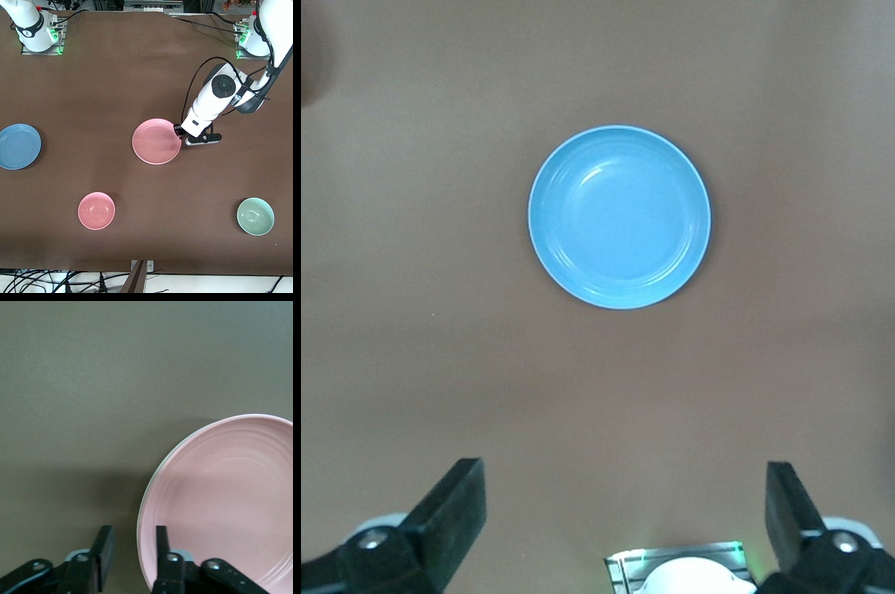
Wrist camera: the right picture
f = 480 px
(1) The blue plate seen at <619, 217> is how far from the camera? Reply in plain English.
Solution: I'd estimate 540 mm.
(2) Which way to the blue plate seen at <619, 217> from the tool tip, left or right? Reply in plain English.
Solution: Confirmed: left.
